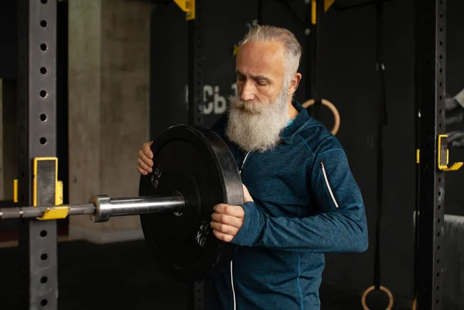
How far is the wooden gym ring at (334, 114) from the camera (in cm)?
271.5
